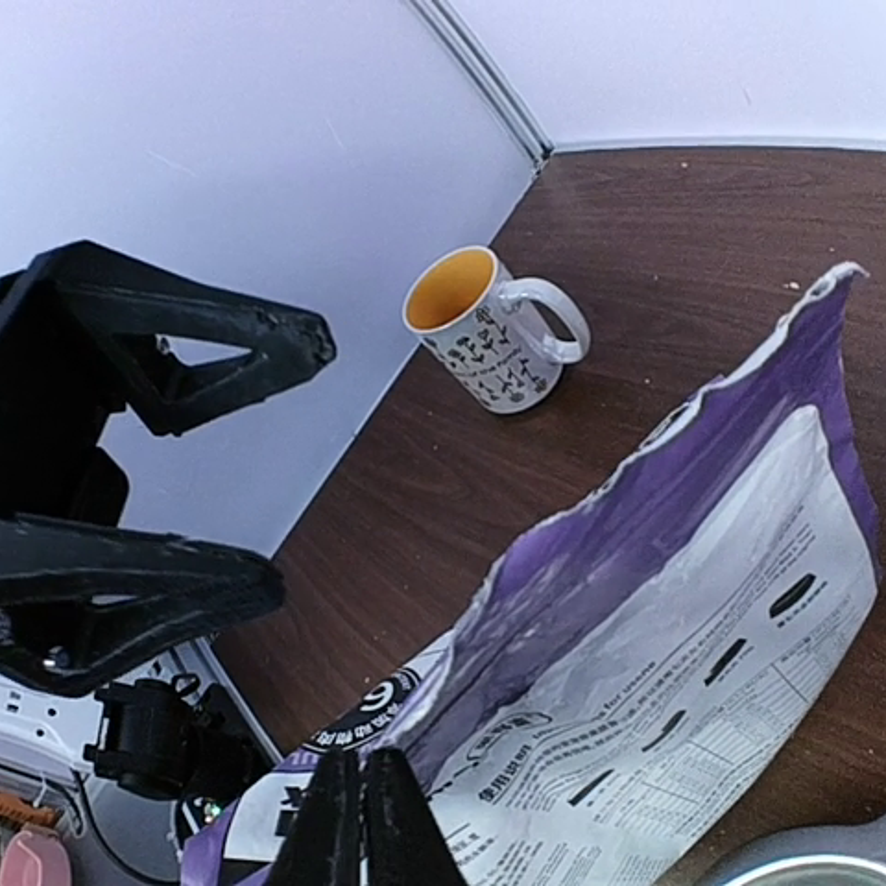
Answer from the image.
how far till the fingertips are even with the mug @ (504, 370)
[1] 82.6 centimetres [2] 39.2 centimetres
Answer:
[2] 39.2 centimetres
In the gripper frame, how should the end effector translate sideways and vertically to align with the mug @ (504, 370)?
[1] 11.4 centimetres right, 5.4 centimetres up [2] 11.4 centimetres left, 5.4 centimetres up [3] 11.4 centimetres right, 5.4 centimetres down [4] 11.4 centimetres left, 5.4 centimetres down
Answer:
[3] 11.4 centimetres right, 5.4 centimetres down
